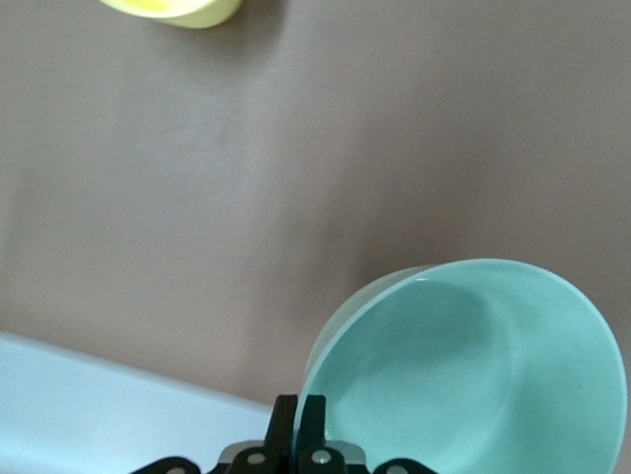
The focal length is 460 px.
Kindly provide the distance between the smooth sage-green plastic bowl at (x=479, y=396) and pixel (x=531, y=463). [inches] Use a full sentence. The distance of the smooth sage-green plastic bowl at (x=479, y=396) from pixel (x=531, y=463) is about 1.4 inches.
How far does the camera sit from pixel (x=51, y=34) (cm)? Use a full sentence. The camera sees pixel (x=51, y=34) at a depth of 25.2 centimetres.
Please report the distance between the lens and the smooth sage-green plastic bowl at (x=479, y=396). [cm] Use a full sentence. Relative to the camera, the smooth sage-green plastic bowl at (x=479, y=396) sits at a depth of 21.5 centimetres.
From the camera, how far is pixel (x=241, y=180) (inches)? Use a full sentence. Pixel (x=241, y=180) lies at roughly 10.7 inches from the camera.
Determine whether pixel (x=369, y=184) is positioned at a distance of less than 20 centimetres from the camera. no
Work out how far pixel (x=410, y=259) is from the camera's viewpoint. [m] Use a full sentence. Along the camera's viewing axis, pixel (x=410, y=259) is 0.285 metres out.
